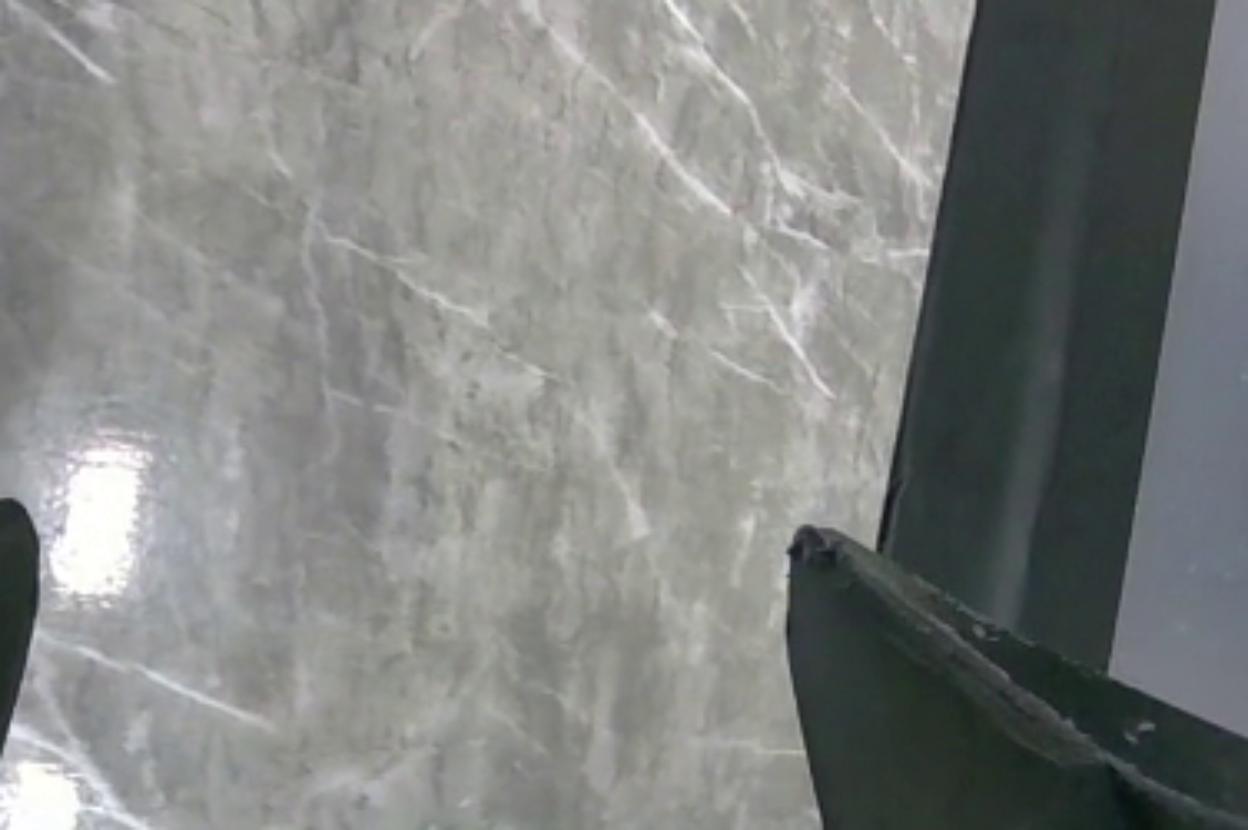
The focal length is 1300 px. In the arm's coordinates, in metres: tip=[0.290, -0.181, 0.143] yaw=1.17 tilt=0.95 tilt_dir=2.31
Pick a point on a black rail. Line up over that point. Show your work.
Black rail: pixel (1063, 91)
Spot straight below the gripper: (106, 451)
Gap right in the image ≈ 0.305 m
Gap up in the image ≈ 0.104 m
Image right, in the arm's axes = (cos(yaw), sin(yaw)) = (cos(1.17), sin(1.17)) = (0.390, 0.921)
Image up, in the arm's axes = (-sin(yaw), cos(yaw)) = (-0.921, 0.390)
Move = gap right × image right + gap up × image up = 0.305 × (0.390, 0.921) + 0.104 × (-0.921, 0.390) = (0.023, 0.321) m
New position = tip + move = (0.290, -0.181) + (0.023, 0.321) = (0.313, 0.140) m
Length of the move = √(0.023² + 0.321²) = 0.322 m
Lined up to begin with (within 0.02 m)? 0.322 ≥ 0.02, so no
